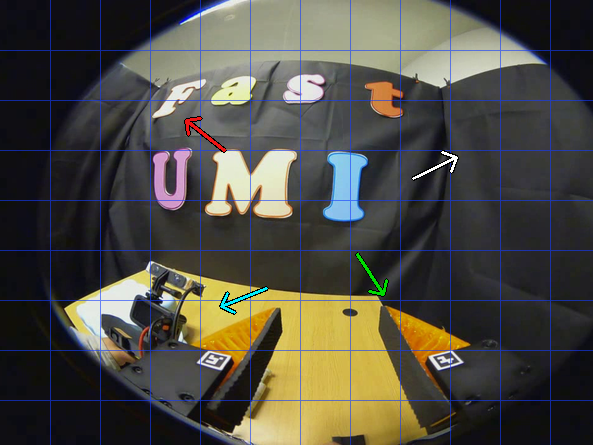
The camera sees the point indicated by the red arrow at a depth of 753 mm.
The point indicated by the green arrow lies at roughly 804 mm from the camera.
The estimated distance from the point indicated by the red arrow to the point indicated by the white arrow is 1340 mm.
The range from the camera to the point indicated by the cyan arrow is 618 mm.
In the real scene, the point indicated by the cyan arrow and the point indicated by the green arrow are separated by 706 mm, point to point.
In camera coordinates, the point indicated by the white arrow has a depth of 659 mm.
